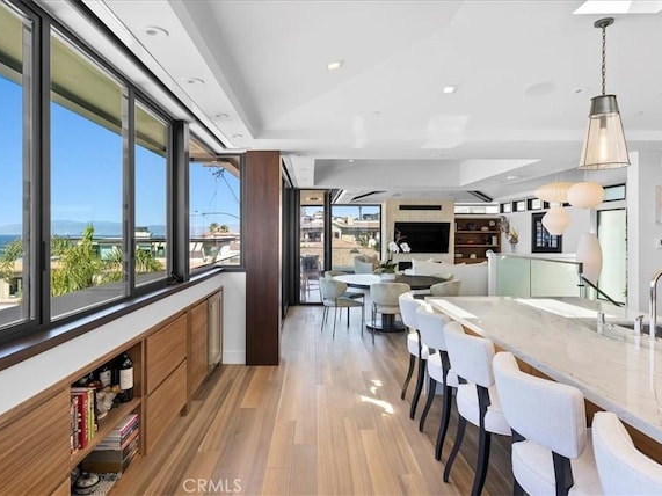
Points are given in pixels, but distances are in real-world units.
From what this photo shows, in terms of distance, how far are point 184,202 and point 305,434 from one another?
7.34ft

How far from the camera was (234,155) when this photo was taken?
4779 mm

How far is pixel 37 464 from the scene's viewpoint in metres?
1.50

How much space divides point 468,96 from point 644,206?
2.92m

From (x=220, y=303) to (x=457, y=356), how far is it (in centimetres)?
299

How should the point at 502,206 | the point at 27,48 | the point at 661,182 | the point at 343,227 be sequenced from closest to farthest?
the point at 27,48 < the point at 661,182 < the point at 343,227 < the point at 502,206

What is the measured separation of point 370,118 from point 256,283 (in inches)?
85.1

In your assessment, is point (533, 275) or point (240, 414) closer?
point (240, 414)

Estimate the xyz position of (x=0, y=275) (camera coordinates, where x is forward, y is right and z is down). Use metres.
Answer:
(1.59, -1.33, 0.11)

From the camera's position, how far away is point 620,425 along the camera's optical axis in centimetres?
116

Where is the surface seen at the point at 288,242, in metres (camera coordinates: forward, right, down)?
(8.02, -0.86, -0.10)

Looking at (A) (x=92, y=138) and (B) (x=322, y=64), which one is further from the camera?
(B) (x=322, y=64)

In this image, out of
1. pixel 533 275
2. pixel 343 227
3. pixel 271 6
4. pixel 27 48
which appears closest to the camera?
pixel 27 48

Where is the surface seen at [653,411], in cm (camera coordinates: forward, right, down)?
(129, 100, 51)

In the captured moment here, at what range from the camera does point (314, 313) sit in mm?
7631

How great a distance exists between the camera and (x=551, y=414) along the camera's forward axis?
1385mm

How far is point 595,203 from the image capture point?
147 inches

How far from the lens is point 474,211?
1337 centimetres

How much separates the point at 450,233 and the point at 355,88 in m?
8.33

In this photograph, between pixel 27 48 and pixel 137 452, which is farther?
pixel 137 452

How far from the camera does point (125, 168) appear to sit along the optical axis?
2.69 meters

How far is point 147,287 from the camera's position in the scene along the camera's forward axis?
2.96 m

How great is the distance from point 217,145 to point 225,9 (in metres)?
2.37
